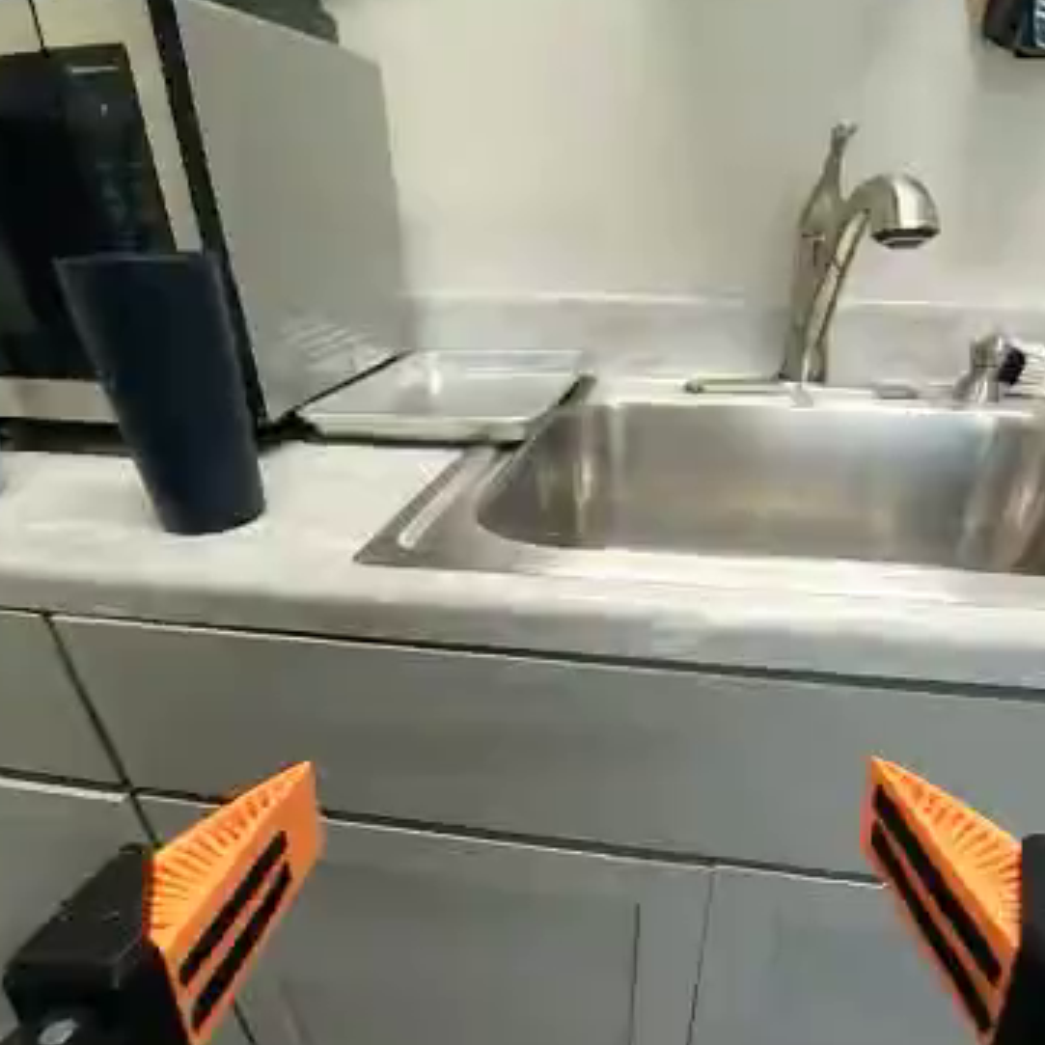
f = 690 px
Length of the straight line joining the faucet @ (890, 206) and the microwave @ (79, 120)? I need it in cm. Roughly 59.1 cm
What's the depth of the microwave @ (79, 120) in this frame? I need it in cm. Roughly 45.9 cm
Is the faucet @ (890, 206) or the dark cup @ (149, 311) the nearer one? The dark cup
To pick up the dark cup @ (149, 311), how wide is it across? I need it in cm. Roughly 7.8 cm
